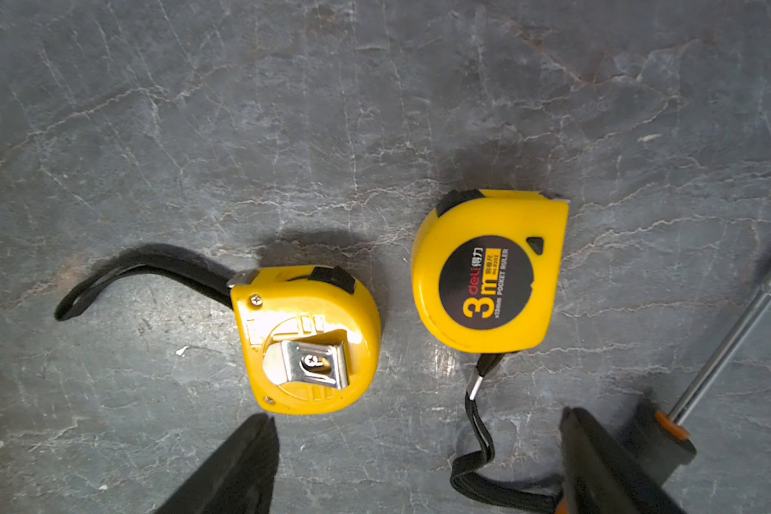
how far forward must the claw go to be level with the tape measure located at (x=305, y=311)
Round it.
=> ~5 cm
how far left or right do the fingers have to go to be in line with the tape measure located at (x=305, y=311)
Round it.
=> Left 4 cm
